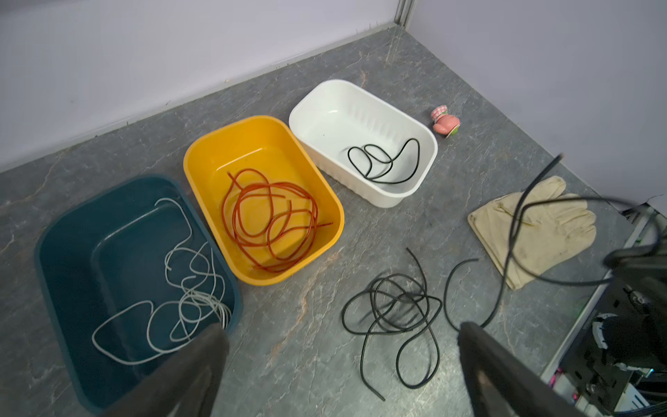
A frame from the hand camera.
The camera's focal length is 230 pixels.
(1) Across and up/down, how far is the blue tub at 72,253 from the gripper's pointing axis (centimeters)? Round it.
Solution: Move 34 cm to the left and 10 cm down.
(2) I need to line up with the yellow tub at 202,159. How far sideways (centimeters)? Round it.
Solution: Looks like 21 cm to the left.
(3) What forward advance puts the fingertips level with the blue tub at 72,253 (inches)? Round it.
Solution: About 7 in along the axis.
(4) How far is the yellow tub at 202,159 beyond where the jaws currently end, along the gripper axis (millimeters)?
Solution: 304 mm forward.
